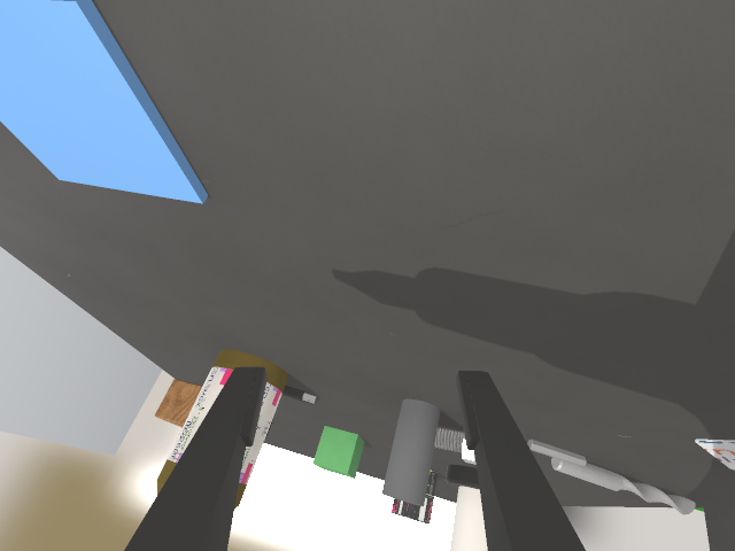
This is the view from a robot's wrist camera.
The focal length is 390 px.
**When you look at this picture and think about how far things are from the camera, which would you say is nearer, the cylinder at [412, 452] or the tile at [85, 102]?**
The tile

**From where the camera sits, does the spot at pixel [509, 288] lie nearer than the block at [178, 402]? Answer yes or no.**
Yes

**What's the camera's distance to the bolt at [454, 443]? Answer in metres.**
Approximately 0.305 m

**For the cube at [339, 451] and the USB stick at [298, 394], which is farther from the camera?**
The cube

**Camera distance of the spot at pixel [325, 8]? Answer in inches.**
Approximately 3.0 in

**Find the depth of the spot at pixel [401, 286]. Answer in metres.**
Approximately 0.156 m

